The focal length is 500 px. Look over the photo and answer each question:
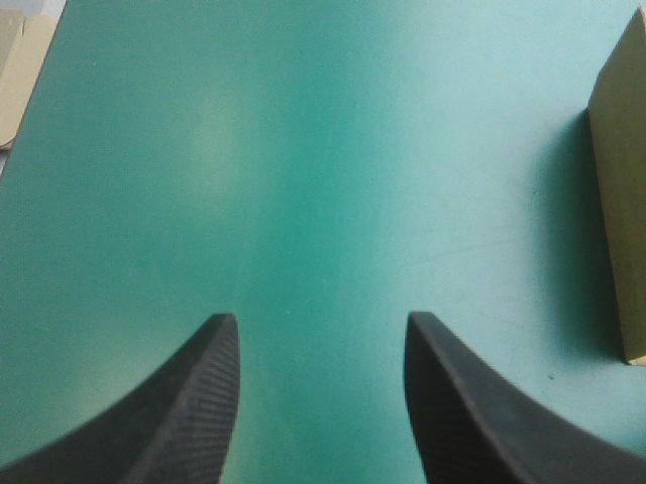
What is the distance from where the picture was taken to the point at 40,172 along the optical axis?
364 millimetres

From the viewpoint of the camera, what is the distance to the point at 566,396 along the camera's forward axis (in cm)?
28.7

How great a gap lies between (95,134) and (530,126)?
0.310 metres

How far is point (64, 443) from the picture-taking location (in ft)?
0.225

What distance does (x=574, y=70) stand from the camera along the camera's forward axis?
0.351 meters

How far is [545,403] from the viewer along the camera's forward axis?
0.281 metres

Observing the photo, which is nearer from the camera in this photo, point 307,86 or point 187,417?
point 187,417

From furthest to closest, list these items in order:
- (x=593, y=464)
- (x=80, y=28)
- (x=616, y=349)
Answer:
(x=80, y=28) → (x=616, y=349) → (x=593, y=464)

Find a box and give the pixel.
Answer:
[618,202]

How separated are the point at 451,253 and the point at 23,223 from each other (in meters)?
0.292

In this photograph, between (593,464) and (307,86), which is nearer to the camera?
(593,464)

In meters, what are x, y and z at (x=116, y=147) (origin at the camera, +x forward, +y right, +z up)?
(0.366, -0.147, 0.051)

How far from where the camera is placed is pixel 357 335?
11.93 inches

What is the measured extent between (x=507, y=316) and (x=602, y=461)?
25.5cm

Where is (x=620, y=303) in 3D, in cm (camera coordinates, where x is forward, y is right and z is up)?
(29.1, 17.4, -5.0)

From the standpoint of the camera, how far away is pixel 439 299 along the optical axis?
0.310m

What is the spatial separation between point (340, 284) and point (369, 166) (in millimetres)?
85

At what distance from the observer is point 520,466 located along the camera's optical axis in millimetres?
61
